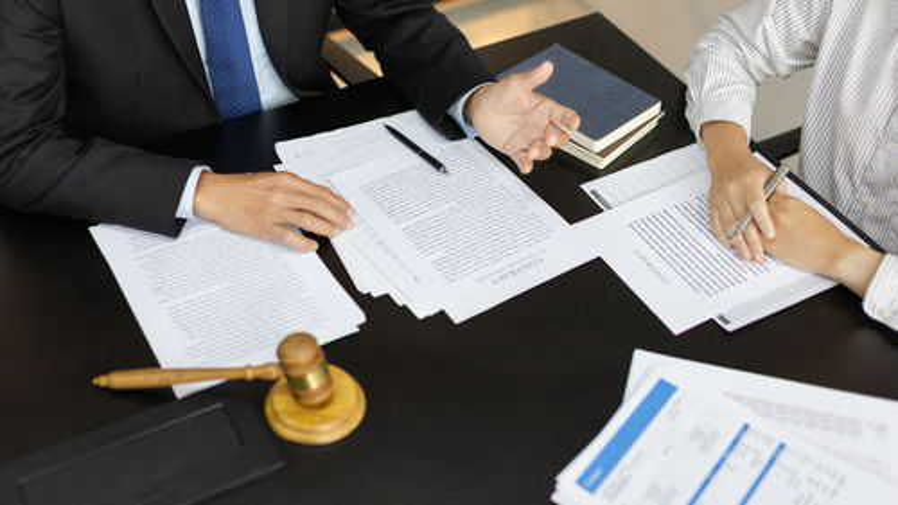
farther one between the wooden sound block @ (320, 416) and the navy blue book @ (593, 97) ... The navy blue book
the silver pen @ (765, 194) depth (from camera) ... 1.3 meters
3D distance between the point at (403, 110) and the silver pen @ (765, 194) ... 0.4 meters
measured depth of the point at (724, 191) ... 1.3 meters
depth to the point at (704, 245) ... 1.2 meters
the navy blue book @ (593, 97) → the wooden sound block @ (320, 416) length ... 0.6 meters
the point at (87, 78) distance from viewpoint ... 1.4 meters
